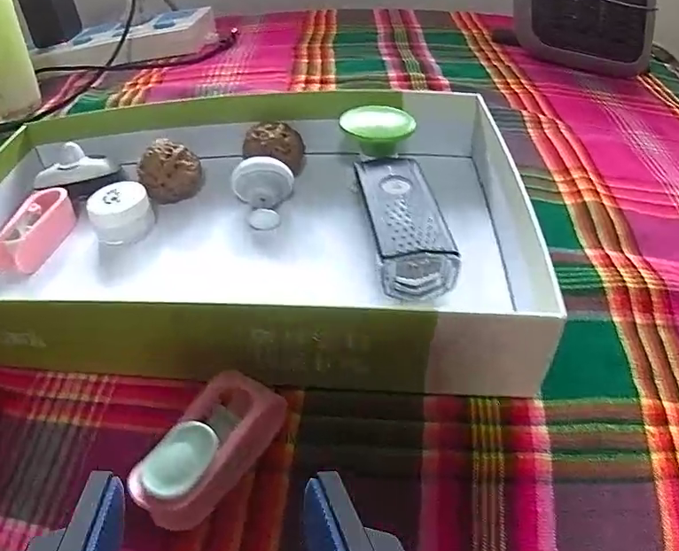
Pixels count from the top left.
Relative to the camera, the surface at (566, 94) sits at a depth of 346 millimetres.
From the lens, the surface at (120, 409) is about 160 millimetres away.
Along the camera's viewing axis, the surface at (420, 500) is 138 millimetres out.
